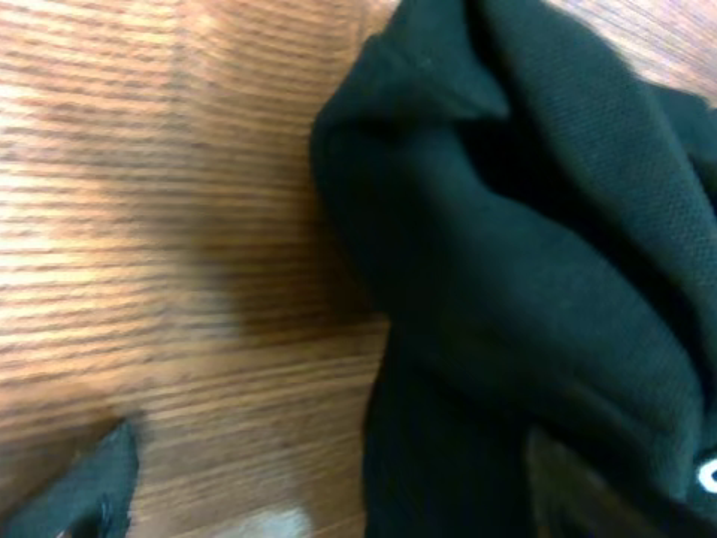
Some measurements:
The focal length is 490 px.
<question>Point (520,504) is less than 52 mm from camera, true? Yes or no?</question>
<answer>no</answer>
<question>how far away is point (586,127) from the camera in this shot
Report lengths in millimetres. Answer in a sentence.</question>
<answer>From the lens, point (586,127) is about 81 mm away.</answer>
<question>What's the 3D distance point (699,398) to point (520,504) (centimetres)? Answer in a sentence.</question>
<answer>The distance of point (699,398) from point (520,504) is about 3.7 cm.</answer>
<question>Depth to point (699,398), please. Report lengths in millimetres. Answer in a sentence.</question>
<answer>Point (699,398) sits 79 mm from the camera.</answer>
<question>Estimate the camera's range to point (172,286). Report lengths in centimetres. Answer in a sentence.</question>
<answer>The distance between the lens and point (172,286) is 9.7 cm.</answer>
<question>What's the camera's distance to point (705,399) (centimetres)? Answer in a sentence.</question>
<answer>Point (705,399) has a depth from the camera of 8.0 cm.</answer>
